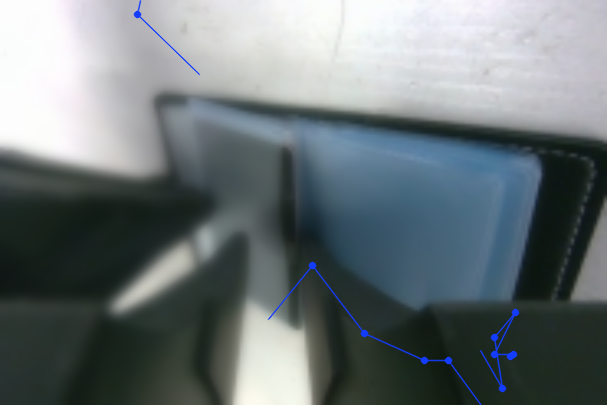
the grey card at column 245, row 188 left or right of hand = left
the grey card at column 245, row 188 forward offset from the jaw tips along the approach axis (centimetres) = 1.9
